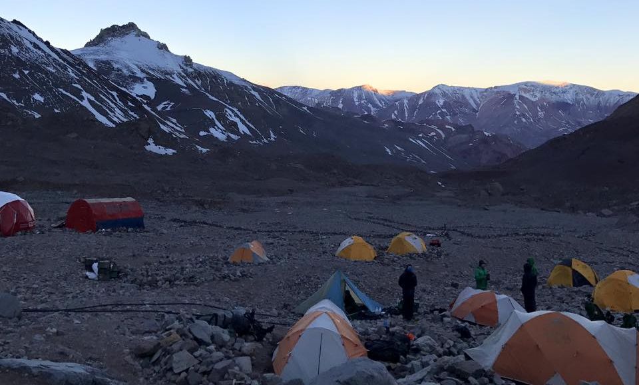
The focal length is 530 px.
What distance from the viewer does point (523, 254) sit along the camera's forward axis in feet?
77.4

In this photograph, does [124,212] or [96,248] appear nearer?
[96,248]

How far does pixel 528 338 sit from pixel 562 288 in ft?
31.2

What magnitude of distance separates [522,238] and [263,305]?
2003cm

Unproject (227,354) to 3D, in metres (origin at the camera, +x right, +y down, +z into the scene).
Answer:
(-1.41, 2.47, 8.12)

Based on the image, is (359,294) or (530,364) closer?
(530,364)

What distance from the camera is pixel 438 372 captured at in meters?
7.61

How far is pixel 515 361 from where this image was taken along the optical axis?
820 cm

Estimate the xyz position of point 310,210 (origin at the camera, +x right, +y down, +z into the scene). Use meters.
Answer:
(-0.68, 1.34, 40.47)

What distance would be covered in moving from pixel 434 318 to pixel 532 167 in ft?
225

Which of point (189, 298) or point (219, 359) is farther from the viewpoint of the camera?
point (189, 298)

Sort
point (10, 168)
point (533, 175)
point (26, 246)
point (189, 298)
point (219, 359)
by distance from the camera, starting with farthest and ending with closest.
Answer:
point (533, 175), point (10, 168), point (26, 246), point (189, 298), point (219, 359)

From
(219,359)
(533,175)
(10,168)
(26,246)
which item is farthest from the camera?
(533,175)

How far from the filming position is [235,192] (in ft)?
162

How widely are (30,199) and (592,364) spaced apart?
107ft

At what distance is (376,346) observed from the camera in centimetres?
884

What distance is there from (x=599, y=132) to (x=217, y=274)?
74842mm

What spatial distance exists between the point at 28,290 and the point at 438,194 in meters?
54.1

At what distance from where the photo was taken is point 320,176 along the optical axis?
65438 mm

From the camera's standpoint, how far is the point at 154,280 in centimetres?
1385

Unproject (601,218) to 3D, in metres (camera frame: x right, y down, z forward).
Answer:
(22.58, 2.11, 42.66)

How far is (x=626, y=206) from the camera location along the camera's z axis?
47594 mm

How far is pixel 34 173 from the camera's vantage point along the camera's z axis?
4122cm
